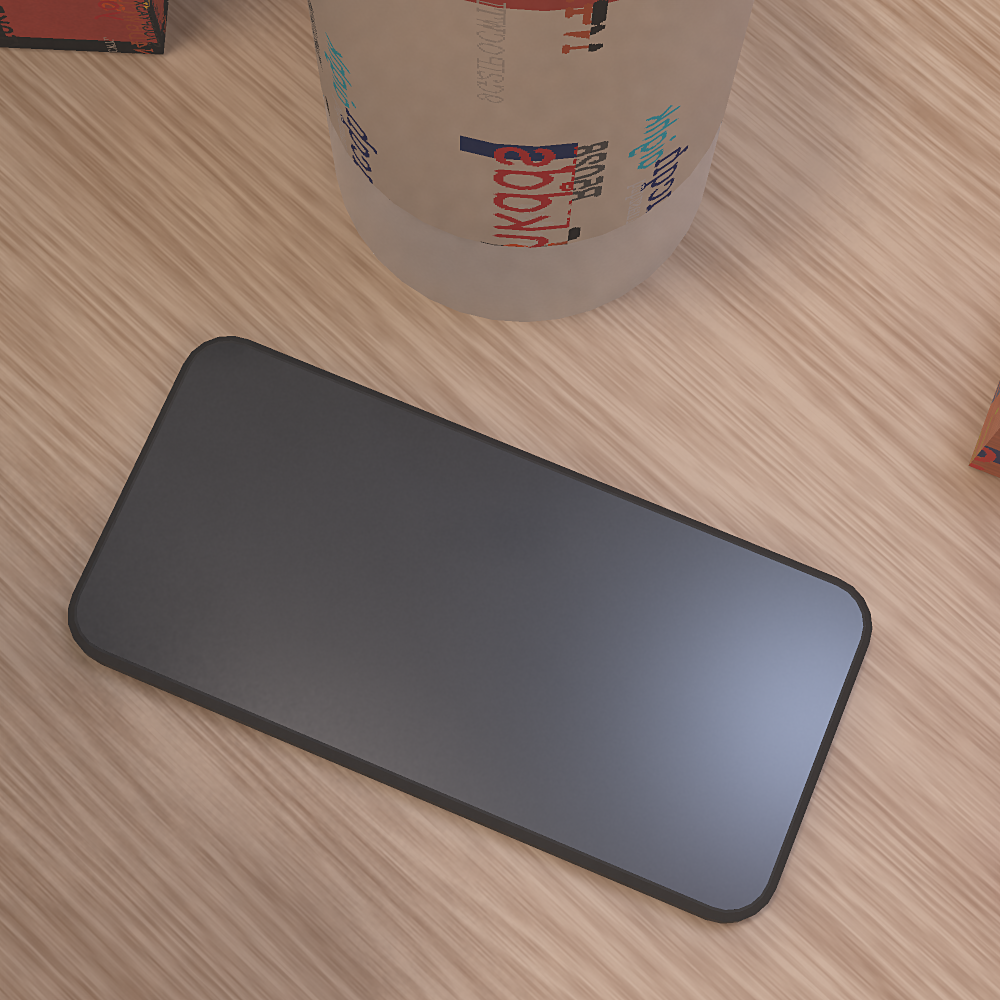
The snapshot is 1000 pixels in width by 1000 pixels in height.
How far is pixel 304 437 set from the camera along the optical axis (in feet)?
1.32

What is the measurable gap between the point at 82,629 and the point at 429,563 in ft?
0.21

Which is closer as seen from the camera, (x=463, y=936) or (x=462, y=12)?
(x=462, y=12)

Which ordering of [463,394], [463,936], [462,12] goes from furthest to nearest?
[463,394] > [463,936] > [462,12]

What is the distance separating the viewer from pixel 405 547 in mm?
397

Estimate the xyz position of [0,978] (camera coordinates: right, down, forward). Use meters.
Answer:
(-0.091, 0.087, 0.384)

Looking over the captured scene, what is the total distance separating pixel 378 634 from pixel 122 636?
0.05 meters

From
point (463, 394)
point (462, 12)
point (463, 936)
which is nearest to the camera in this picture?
point (462, 12)

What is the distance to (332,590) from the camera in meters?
0.39

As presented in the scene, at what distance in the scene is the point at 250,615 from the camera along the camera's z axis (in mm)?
393

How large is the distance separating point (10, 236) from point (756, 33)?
15.7 cm

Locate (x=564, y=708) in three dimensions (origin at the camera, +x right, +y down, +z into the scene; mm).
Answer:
(12, 38, 389)

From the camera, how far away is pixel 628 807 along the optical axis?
385mm

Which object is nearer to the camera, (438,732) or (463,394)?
(438,732)

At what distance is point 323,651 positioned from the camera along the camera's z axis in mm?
391

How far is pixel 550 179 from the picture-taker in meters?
0.35

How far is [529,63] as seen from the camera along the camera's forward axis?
0.31 meters

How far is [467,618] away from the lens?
0.39 meters

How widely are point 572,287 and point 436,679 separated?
0.08m

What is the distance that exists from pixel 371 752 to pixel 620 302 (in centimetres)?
10.3

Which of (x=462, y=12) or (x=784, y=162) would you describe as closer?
(x=462, y=12)

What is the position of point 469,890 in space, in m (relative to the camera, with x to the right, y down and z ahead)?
(-0.006, 0.072, 0.389)

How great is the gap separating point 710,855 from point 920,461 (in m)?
0.09
